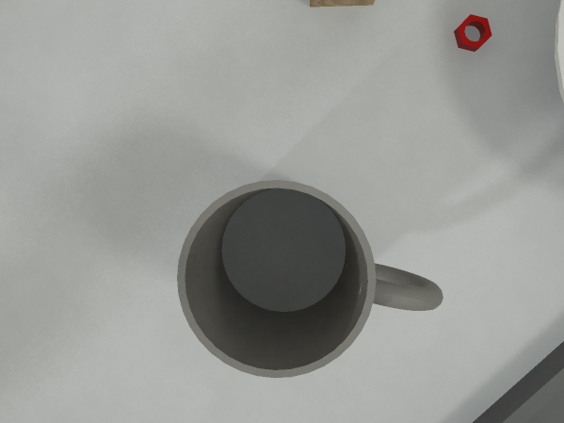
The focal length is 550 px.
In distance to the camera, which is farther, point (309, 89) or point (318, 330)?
point (309, 89)

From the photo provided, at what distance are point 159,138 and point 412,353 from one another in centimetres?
18.7

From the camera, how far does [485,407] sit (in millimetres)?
309

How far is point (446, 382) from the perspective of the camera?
12.16 inches

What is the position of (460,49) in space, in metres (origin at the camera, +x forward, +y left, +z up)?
(0.301, -0.098, 0.089)

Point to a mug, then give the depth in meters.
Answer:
[285,279], 0.305 meters

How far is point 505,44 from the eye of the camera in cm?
30.0

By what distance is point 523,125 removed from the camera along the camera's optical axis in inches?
11.87

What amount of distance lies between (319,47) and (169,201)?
4.71 inches

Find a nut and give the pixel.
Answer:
(481, 27)

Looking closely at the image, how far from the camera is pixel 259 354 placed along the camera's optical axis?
8.82 inches

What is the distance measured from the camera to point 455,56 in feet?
0.988

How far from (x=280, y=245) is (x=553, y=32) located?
0.188 m

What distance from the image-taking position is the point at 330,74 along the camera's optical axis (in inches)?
11.96

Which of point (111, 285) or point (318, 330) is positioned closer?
point (318, 330)

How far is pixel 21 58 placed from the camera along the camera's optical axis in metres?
0.309

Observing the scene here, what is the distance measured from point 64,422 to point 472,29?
0.319 m

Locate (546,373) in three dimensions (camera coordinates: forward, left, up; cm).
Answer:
(29.4, -14.1, -8.6)

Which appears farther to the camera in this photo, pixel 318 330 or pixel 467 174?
pixel 467 174
